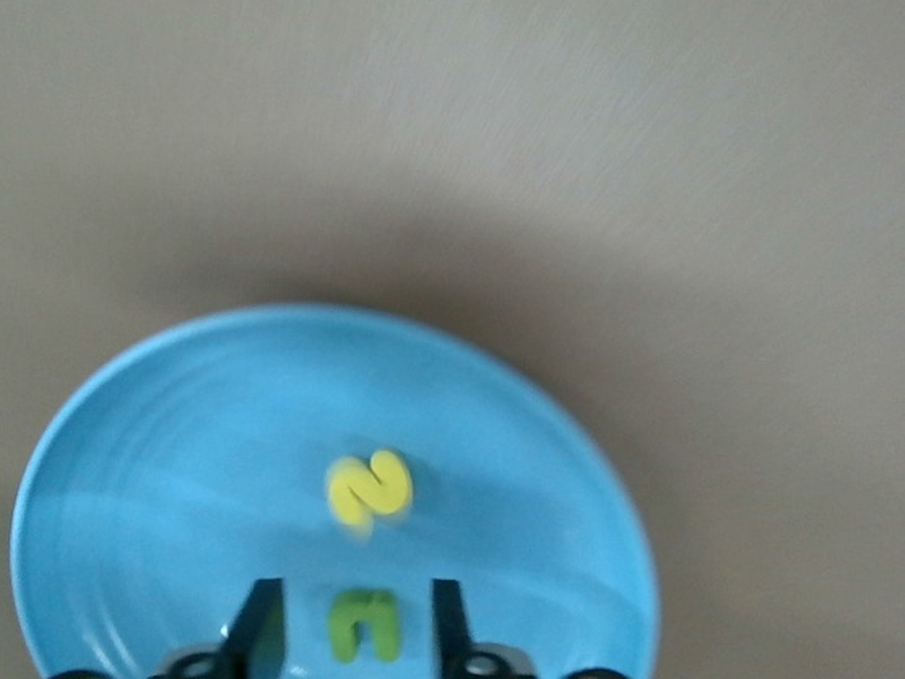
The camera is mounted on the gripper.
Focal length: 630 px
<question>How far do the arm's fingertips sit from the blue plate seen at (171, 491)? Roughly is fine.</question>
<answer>3 inches</answer>
